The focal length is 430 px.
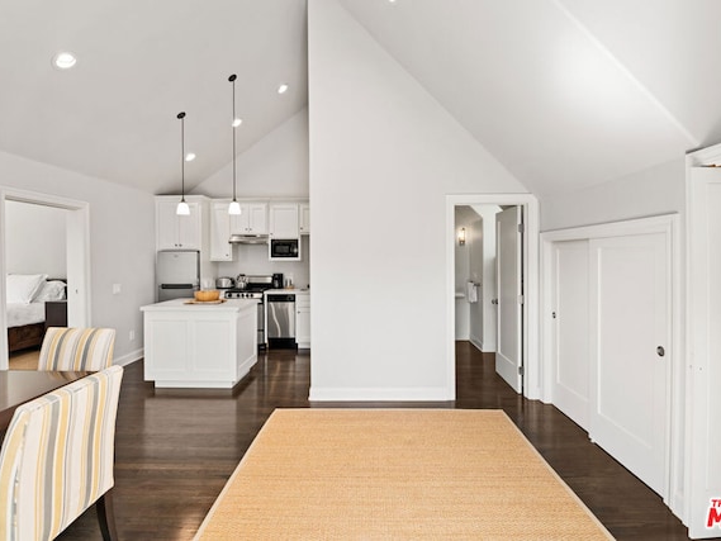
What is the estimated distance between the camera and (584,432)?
3466mm

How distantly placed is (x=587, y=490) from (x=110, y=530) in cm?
262

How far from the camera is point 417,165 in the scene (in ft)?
14.0

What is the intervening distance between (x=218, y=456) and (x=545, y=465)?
225 cm

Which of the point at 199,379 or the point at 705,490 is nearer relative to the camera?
the point at 705,490

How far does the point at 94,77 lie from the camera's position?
12.0ft

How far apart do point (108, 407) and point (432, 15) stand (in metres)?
3.31

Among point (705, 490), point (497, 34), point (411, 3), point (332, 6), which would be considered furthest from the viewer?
point (332, 6)

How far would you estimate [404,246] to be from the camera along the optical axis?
426 centimetres

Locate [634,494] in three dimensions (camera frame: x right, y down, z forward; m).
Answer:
(1.64, 1.34, 2.56)

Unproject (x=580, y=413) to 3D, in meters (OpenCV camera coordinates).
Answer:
(1.86, 1.21, 3.62)

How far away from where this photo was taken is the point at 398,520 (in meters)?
2.26

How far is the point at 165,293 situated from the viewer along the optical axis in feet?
21.2

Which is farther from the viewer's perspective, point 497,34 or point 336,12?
point 336,12

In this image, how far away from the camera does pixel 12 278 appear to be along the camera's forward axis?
6.81 meters

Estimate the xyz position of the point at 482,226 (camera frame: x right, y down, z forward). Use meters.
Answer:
(1.85, -0.68, 6.52)

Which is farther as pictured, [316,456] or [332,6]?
[332,6]

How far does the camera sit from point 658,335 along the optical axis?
2.59 m

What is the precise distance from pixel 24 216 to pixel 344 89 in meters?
6.37

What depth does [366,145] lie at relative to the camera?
424cm

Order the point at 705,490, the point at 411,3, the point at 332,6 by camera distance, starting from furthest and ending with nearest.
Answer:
the point at 332,6, the point at 411,3, the point at 705,490

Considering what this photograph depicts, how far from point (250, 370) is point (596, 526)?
4.10 metres

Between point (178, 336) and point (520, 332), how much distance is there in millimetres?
3641
